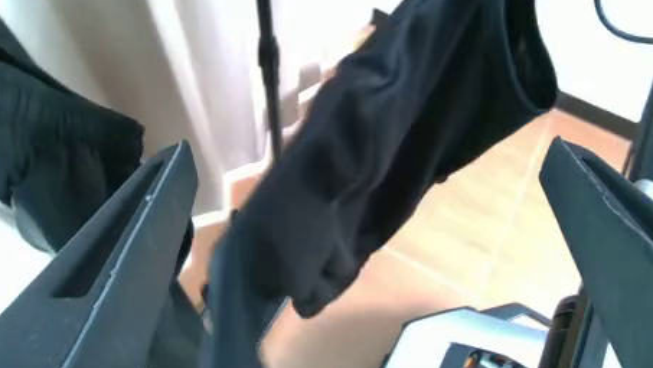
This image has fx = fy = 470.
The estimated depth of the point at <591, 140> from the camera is 166.9 centimetres.
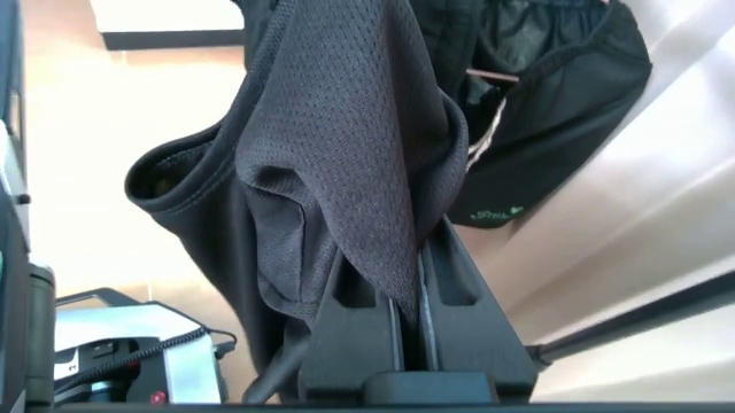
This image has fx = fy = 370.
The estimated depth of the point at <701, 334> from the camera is 52.7 centimetres.
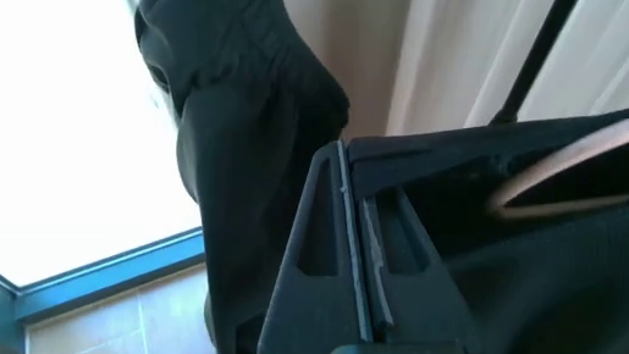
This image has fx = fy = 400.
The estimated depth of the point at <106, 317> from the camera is 121.0 centimetres.
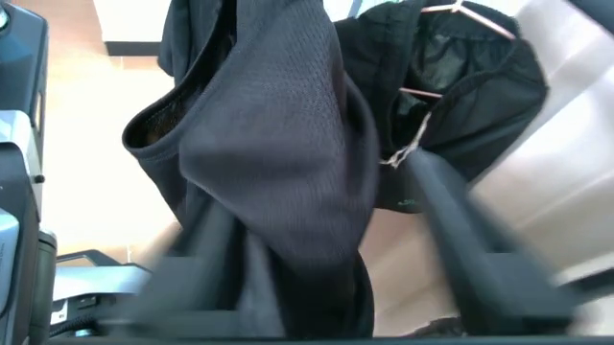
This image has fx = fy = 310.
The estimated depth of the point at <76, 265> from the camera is 84.1 centimetres.
